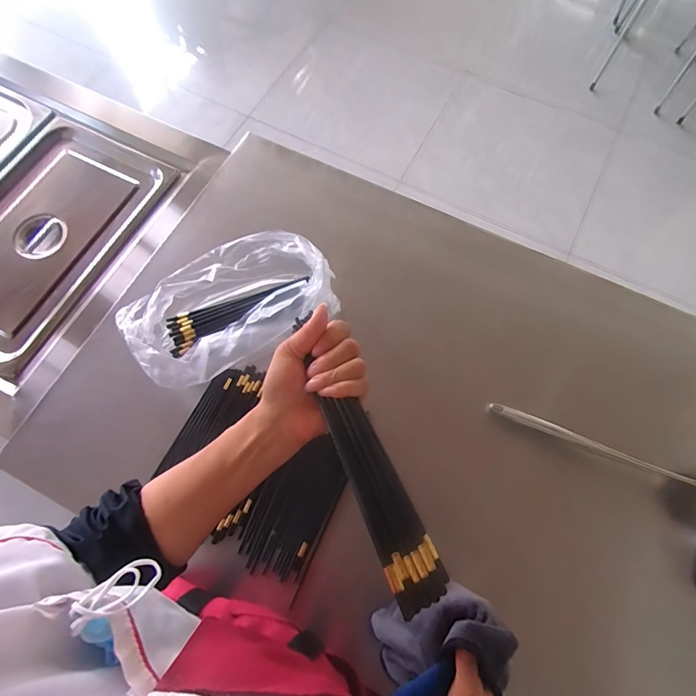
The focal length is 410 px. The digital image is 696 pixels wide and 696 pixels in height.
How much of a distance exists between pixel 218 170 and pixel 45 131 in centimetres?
42.5

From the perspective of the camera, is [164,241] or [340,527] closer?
[340,527]

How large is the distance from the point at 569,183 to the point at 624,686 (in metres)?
1.841

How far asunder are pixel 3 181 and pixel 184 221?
0.428 m

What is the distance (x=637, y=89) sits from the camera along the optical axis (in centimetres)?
210.0

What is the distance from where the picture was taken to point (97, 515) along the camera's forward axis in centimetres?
36.4

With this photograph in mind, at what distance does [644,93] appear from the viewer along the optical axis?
2078 millimetres

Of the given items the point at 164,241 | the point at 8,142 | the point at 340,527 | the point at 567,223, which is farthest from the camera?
the point at 567,223

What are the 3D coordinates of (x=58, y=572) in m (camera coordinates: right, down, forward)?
(-0.204, 0.159, 0.279)

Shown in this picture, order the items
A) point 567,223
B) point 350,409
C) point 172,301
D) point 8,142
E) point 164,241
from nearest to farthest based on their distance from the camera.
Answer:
1. point 350,409
2. point 172,301
3. point 164,241
4. point 8,142
5. point 567,223

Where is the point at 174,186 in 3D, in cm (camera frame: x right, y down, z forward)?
(-36.3, -33.6, 87.7)

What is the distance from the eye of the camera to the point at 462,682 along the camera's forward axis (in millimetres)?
361

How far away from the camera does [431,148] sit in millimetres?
1911

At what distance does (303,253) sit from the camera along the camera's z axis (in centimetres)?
68.9

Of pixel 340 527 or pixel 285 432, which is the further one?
pixel 340 527

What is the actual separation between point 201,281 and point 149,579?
54.1 cm

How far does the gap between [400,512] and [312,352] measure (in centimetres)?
16.0

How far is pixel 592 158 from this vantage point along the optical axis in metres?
1.916

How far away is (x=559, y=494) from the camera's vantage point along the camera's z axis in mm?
722

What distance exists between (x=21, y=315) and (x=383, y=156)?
5.848ft

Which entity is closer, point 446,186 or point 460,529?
point 460,529

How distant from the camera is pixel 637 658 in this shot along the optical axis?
0.637m

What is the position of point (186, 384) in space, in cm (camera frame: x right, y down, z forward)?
(-25.5, 5.9, 64.4)
